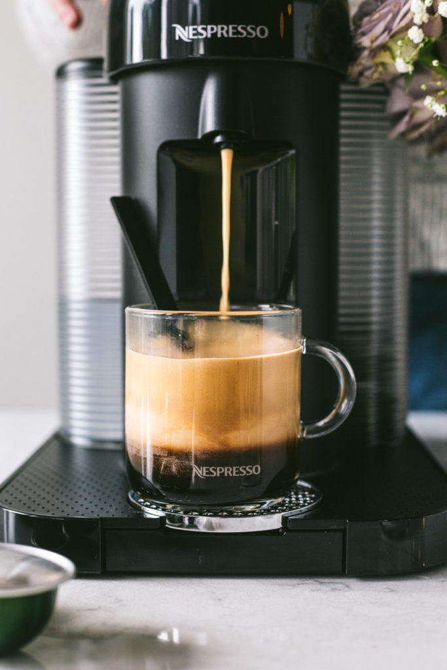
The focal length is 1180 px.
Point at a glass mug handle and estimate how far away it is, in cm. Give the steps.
Position in the image: (343, 388)
Edge pixels: (330, 431), (332, 345)
Span in pixels = √((332 - 330)² + (431 - 345)²) = 86 px
Real span ≈ 4.2 cm
Depth = focal length · real span / span in pixels = 1180 · 4.2 / 86 = 57.6 cm
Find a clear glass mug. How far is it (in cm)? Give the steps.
Position in the image: (220, 405)
Edge pixels: (127, 470), (318, 341)
Span in pixels = √((318 - 127)² + (470 - 341)²) = 230 px
Real span ≈ 10.7 cm
Depth = focal length · real span / span in pixels = 1180 · 10.7 / 230 = 54.9 cm
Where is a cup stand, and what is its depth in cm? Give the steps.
Position in the image: (232, 514)
Edge pixels: (137, 509), (317, 504)
Span in pixels = √((317 - 137)² + (509 - 504)²) = 180 px
Real span ≈ 8.5 cm
Depth = focal length · real span / span in pixels = 1180 · 8.5 / 180 = 55.7 cm
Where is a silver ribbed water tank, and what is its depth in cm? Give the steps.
Position in the image: (88, 256)
Edge pixels: (86, 61), (91, 444)
Span in pixels = √((91 - 86)² + (444 - 61)²) = 383 px
Real span ≈ 23.7 cm
Depth = focal length · real span / span in pixels = 1180 · 23.7 / 383 = 73.0 cm
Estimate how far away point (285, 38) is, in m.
0.590
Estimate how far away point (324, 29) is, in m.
0.606
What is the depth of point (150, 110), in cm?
61.4
